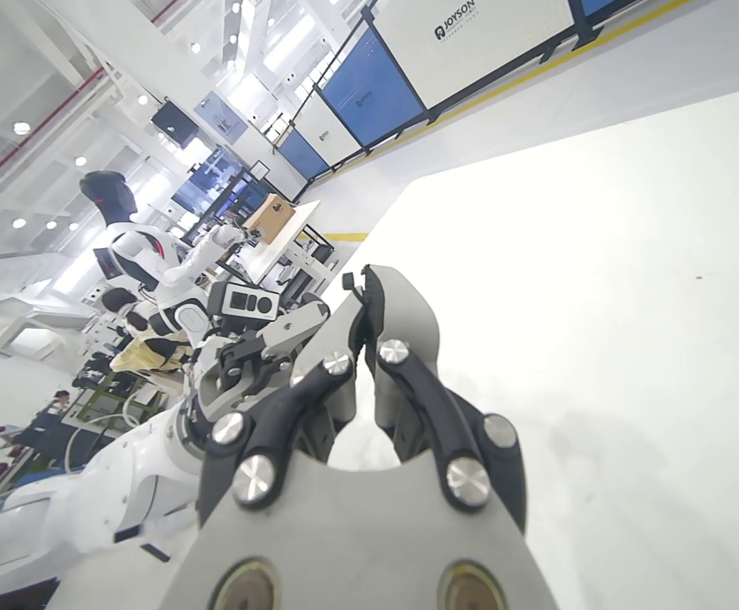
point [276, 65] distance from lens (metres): 4.51
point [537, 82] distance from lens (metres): 1.74
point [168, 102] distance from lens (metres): 4.30
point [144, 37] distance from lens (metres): 3.74
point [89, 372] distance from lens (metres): 3.83
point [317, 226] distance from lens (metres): 3.48
